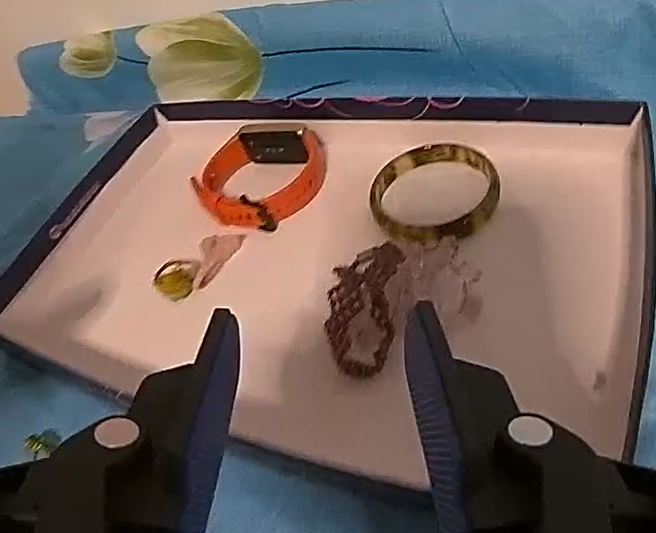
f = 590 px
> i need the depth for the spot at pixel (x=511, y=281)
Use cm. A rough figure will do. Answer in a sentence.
From the viewpoint of this photo, the spot at pixel (x=511, y=281) is 23 cm away.
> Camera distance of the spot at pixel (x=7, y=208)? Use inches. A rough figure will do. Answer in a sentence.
Measured from the camera, the spot at pixel (x=7, y=208) is 15 in away.
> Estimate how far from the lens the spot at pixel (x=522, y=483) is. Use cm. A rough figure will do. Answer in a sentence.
The depth of the spot at pixel (x=522, y=483) is 7 cm.
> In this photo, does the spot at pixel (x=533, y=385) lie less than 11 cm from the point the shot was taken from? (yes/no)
No.
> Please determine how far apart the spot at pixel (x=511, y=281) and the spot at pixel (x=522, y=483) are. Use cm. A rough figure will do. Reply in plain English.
Straight-line distance, the spot at pixel (x=511, y=281) to the spot at pixel (x=522, y=483): 16 cm.
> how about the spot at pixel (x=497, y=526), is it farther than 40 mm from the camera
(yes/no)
Yes.
